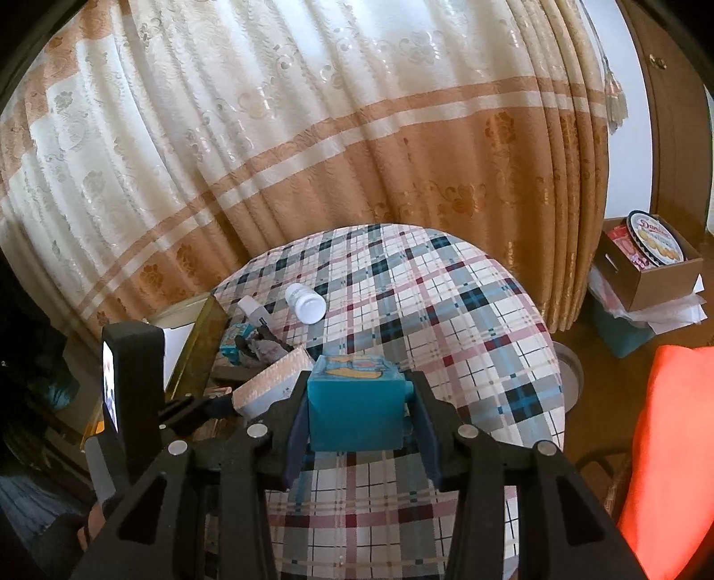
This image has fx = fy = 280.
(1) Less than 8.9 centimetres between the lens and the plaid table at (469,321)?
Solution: No.
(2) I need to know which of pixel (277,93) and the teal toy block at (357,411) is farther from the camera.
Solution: Pixel (277,93).
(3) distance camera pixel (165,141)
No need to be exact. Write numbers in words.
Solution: Thirty-seven centimetres.
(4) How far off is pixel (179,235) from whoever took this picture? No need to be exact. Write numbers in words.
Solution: Fifty-four centimetres.
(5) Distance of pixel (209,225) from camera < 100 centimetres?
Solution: Yes.
